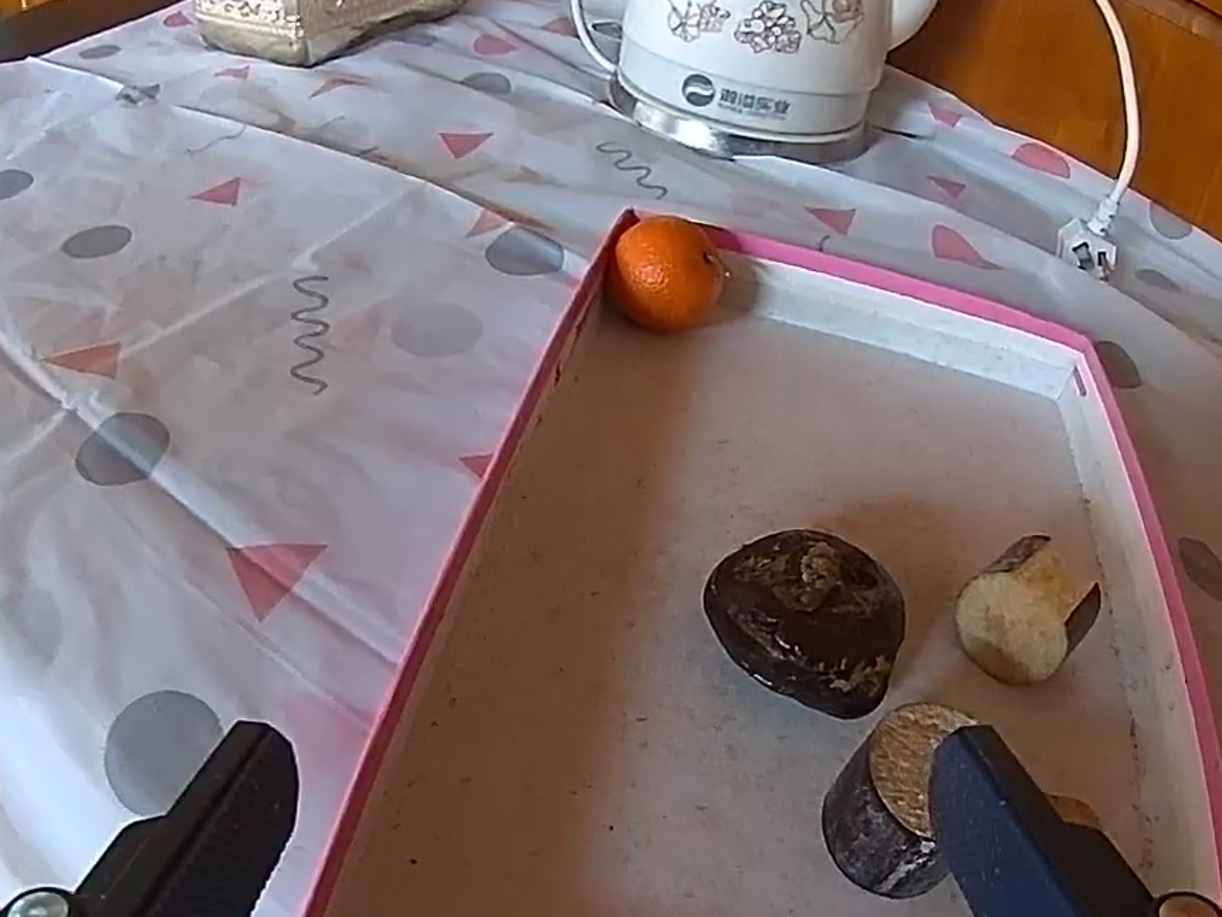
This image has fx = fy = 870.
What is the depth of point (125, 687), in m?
0.176
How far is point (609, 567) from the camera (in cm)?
21.9
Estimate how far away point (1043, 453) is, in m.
0.280
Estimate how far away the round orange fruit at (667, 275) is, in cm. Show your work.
True size ≈ 3.9 cm
Opposite edges: (667, 216), (667, 331)
Size in the image = 331 - 216 = 115 px
Distance = focal length × true size / size in the image = 870 × 3.9 / 115 = 29.5 cm
